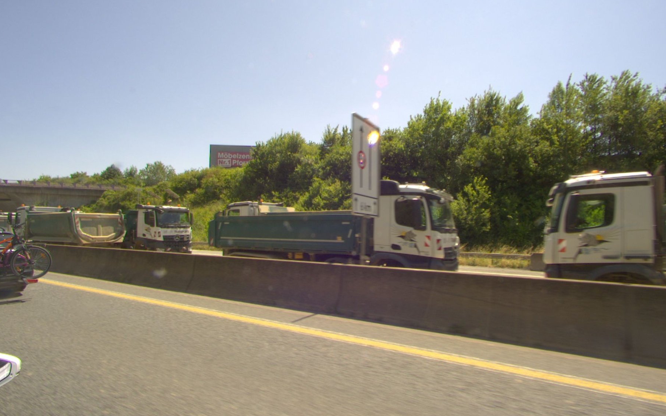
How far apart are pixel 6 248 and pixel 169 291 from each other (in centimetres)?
300

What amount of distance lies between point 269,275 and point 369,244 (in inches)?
190

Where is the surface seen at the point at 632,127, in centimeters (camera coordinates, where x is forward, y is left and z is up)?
(2666, -2231, 580)

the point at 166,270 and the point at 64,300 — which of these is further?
the point at 166,270

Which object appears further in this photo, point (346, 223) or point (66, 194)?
point (66, 194)

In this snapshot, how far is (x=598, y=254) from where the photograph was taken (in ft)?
24.9

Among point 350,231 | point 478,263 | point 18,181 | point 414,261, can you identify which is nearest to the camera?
point 414,261

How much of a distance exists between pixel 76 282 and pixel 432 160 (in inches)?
1112

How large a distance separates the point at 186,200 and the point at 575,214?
2251 inches

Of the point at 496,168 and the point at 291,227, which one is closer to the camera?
the point at 291,227

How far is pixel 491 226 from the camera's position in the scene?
27.0 meters

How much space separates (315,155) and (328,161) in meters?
5.37

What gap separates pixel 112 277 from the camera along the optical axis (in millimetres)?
10080

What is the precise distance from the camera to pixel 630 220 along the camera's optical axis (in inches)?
288

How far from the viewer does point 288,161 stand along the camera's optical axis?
46.4 metres

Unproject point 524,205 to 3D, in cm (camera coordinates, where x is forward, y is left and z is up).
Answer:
(2781, -1484, 17)

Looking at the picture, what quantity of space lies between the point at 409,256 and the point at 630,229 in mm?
4863

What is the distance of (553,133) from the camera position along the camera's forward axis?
30934 millimetres

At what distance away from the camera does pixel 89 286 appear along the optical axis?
8918 millimetres

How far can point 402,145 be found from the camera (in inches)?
1478

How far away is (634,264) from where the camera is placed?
7234mm

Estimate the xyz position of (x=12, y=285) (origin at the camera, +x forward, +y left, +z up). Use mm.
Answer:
(6621, 5755, -1337)

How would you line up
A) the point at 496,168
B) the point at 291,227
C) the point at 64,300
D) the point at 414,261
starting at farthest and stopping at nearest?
the point at 496,168 → the point at 291,227 → the point at 414,261 → the point at 64,300
